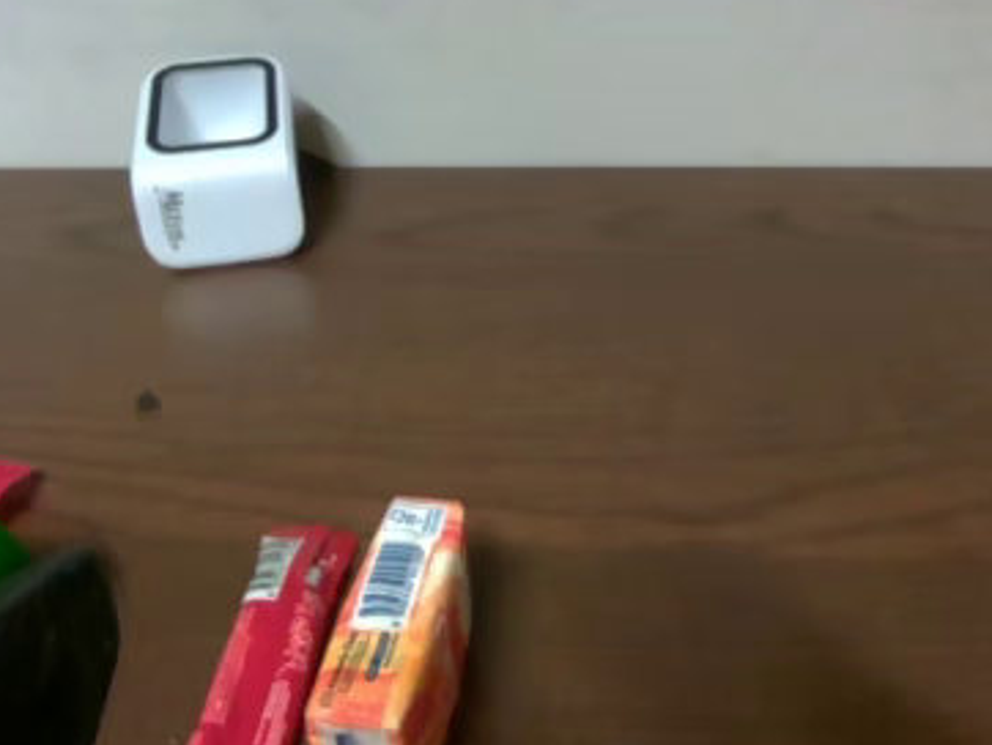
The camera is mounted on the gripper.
From the wrist camera's view, which side of the red stick packet located at (242, 743) faces toward the gripper: right or left? right
After a left-right mirror of this image, would the red stick packet located at (242, 743) sit in the right or left half? right
